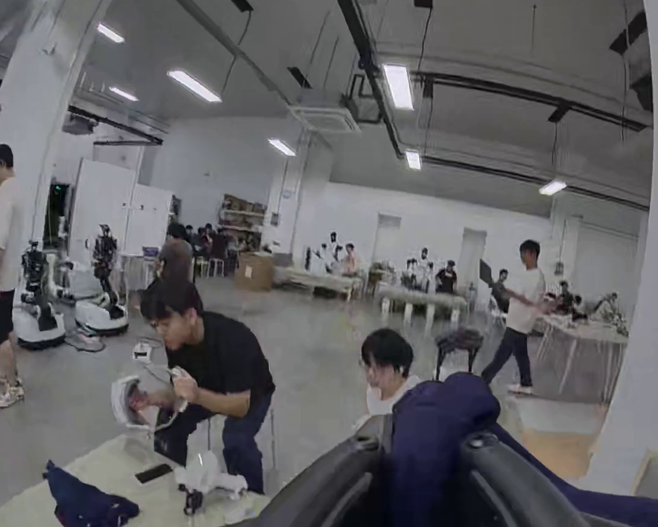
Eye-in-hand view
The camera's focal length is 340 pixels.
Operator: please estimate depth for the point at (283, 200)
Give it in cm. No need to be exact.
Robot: 915 cm
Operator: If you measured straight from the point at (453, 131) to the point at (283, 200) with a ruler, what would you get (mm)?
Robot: 4913 mm
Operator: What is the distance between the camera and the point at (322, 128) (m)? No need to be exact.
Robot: 5.90 m
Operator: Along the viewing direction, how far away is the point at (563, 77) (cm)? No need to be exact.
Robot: 392 cm
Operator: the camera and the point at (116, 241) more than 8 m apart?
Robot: nope
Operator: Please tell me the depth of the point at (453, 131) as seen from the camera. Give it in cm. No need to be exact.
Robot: 843 cm
